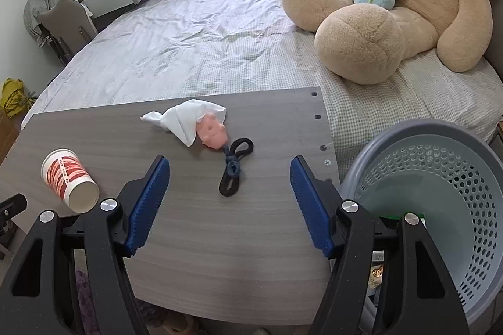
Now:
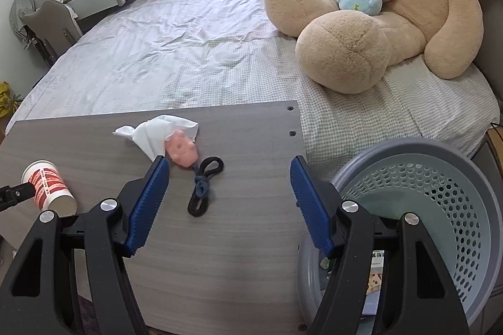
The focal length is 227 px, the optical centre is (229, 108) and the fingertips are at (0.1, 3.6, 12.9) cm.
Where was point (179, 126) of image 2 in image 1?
[209, 109]
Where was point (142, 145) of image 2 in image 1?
[173, 127]
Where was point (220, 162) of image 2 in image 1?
[249, 143]
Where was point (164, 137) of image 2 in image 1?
[196, 119]
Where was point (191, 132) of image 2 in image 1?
[220, 115]
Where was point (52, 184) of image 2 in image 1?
[72, 172]
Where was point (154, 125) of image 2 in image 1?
[185, 108]
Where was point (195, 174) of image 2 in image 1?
[225, 155]
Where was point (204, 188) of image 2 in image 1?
[235, 167]
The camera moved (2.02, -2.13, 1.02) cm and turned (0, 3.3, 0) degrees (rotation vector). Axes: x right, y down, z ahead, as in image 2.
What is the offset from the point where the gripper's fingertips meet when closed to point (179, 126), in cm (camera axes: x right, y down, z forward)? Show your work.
Same point in image 1: (209, 109)
Lens distortion: small
With the camera's turn undone = (209, 109) rotated by (0, -3.3, 0) degrees = (196, 109)
Disparity in x = 196 − 179 = 17 px
Pixels from centre = 196 − 229 = -33 px
Depth = (focal length × move right − pixels from centre × move ahead) / disparity = (227 × 2.02 − (-33) × 1.02) / 17 = (458.54 − (-33.66)) / 17 = 492.2 / 17 = 29.0 cm
Right of the camera ≈ -6.6 cm
Down from the camera ≈ 2.3 cm
Offset = (right, down, depth) − fingertips = (-6.6, 2.3, 29.0) − (0.1, 3.6, 12.9) = (-6.7, -1.3, 16.1) cm
Between the fingers? no
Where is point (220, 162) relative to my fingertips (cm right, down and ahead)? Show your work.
Same point in image 1: (249, 143)
Lens distortion: small
With the camera's turn undone = (249, 143) rotated by (0, -3.3, 0) degrees = (236, 143)
Disparity in y = 143 − 162 = -19 px
Pixels from centre = 143 − 108 = 35 px
Depth = (focal length × move down − pixels from centre × move ahead) / disparity = (227 × (-2.13) − 35 × 1.02) / (-19) = (-483.51 − 35.7) / (-19) = -519.21 / (-19) = 27.3 cm
Right of the camera = (x − centre x) × depth / focal length = (220 − 229) × 27.3 / 227 = -1.1 cm
Down from the camera = (y − centre y) × depth / focal length = (162 − 108) × 27.3 / 227 = 6.5 cm
Offset = (right, down, depth) − fingertips = (-1.1, 6.5, 27.3) − (0.1, 3.6, 12.9) = (-1.2, 2.9, 14.4) cm
Between the fingers? no
